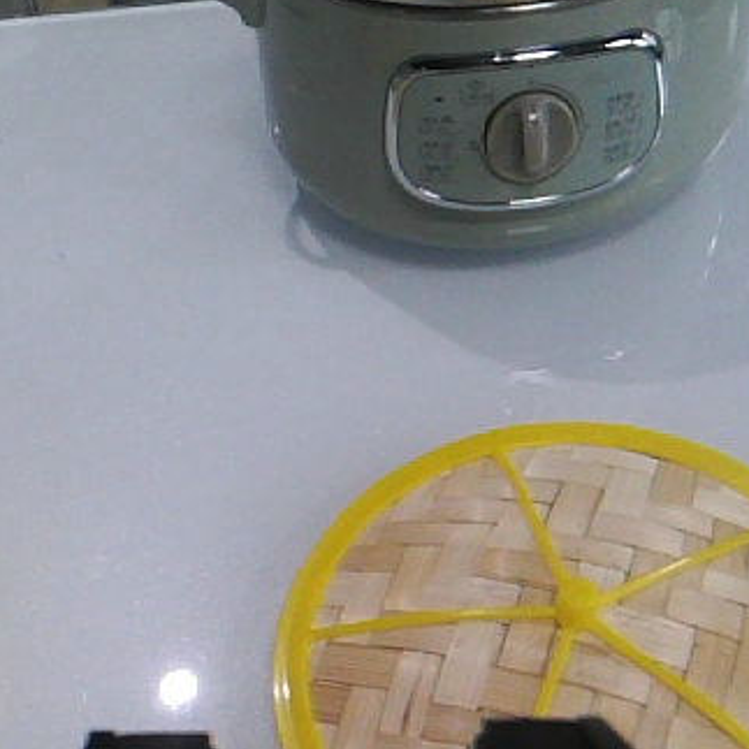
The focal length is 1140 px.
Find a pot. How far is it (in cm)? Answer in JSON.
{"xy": [455, 107], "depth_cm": 48.3}
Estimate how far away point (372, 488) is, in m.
0.467
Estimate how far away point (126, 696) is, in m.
0.439
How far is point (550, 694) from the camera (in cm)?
37.9
